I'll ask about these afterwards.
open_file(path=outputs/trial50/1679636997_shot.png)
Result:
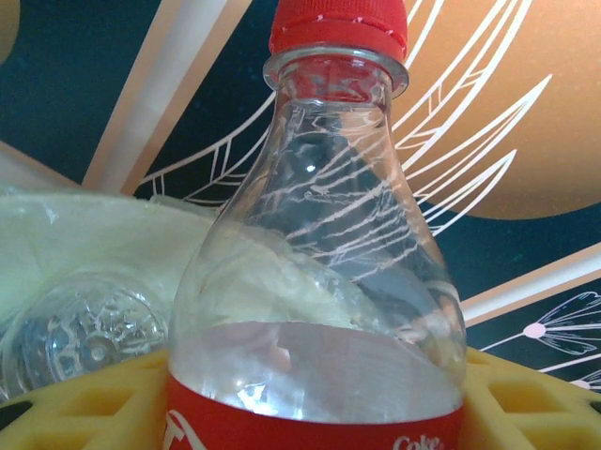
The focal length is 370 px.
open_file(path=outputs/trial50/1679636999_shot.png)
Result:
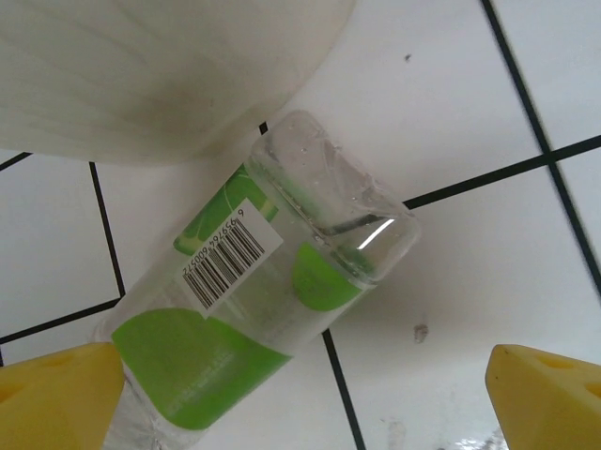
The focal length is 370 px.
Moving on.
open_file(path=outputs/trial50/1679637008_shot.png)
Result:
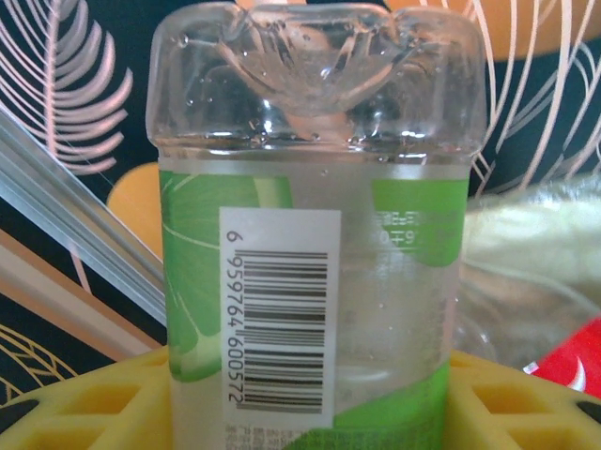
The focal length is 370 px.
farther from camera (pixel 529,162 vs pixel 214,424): pixel 529,162
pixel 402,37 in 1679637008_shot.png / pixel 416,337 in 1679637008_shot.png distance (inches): 2.0
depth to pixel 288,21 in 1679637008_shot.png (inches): 2.4
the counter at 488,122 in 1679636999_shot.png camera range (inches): 5.4
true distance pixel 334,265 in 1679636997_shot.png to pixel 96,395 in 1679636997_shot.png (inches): 2.0
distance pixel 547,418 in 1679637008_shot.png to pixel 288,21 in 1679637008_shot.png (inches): 3.1
